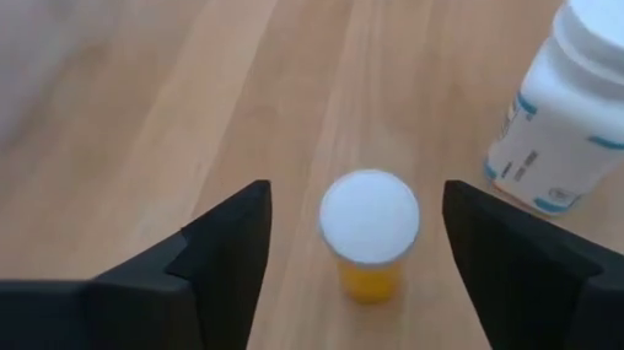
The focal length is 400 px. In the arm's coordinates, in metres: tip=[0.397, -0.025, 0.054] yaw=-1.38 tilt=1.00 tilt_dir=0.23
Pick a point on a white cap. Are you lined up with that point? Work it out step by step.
White cap: at (370, 219)
Where the gripper would land if lowered vertically: (354, 202)
Error right in the picture ~ 0.003 m
Error up in the picture ~ -0.005 m
Picture right, in the arm's axes = (cos(yaw), sin(yaw)) = (cos(-1.38), sin(-1.38)) = (0.190, -0.982)
Picture up, in the arm's axes = (-sin(yaw), cos(yaw)) = (0.982, 0.190)
Move = error right * picture right + error up * picture up = 0.003 * (0.190, -0.982) + (-0.005) * (0.982, 0.190) = (-0.004, -0.004) m
Goal = tip + move = (0.397, -0.025) + (-0.004, -0.004) = (0.393, -0.029) m
Distance to move = sqrt((-0.004)**2 + (-0.004)**2) = 0.006 m
Lined up (within 0.02 m)? 0.006 < 0.02, so yes
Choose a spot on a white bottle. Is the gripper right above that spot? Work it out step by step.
White bottle: at (622, 57)
Where the gripper would land if lowered vertically: (354, 202)
Error right in the picture ~ 0.072 m
Error up in the picture ~ 0.028 m
Picture right, in the arm's axes = (cos(yaw), sin(yaw)) = (cos(-1.38), sin(-1.38)) = (0.190, -0.982)
Picture up, in the arm's axes = (-sin(yaw), cos(yaw)) = (0.982, 0.190)
Move = error right * picture right + error up * picture up = 0.072 * (0.190, -0.982) + 0.028 * (0.982, 0.190) = (0.041, -0.065) m
Goal = tip + move = (0.397, -0.025) + (0.041, -0.065) = (0.438, -0.090) m
Distance to move = sqrt(0.041**2 + (-0.065)**2) = 0.077 m
Lined up (within 0.02 m)? 0.077 >= 0.02, so no
